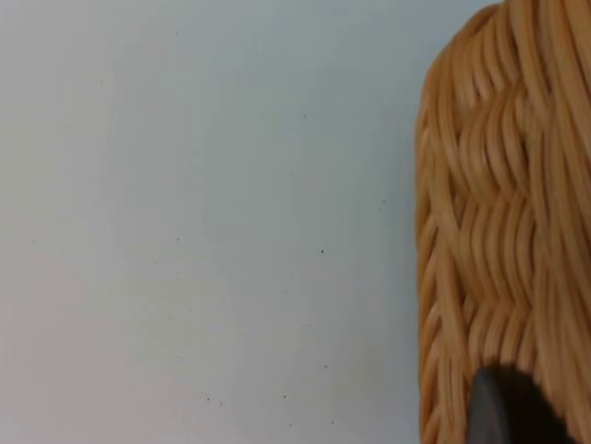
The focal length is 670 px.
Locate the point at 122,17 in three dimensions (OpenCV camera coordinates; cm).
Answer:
(-6.7, -7.9, 26.1)

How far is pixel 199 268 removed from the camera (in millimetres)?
260

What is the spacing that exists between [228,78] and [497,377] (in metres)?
0.20

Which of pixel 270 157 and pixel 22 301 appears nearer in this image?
pixel 22 301

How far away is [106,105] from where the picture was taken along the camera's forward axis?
25.1 cm

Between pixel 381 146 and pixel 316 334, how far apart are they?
0.10 meters

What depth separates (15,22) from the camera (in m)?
0.24

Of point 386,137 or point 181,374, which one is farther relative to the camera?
point 386,137

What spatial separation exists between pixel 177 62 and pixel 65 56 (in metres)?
0.04

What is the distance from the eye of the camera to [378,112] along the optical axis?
328 millimetres

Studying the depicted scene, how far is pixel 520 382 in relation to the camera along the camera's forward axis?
0.11 meters

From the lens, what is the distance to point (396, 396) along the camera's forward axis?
0.30 meters

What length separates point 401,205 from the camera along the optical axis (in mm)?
325

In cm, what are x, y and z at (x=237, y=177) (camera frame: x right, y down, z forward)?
(-2.4, -1.8, 27.7)

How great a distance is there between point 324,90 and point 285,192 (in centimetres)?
5.6

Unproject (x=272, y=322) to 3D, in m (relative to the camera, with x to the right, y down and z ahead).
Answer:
(-0.009, 0.041, 0.274)

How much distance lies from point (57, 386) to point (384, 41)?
22.4cm

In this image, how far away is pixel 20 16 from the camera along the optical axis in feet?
0.78

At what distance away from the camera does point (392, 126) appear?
1.087ft

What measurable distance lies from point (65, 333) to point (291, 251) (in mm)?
98

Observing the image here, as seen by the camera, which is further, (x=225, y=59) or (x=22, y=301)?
(x=225, y=59)
